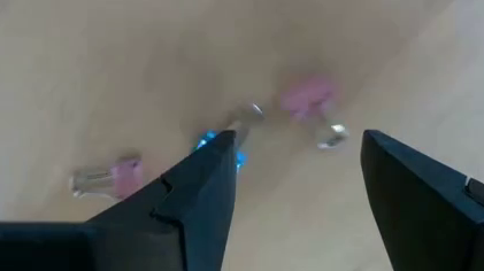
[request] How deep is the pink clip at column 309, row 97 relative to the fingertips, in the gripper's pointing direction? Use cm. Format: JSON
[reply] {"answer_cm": 1.6}
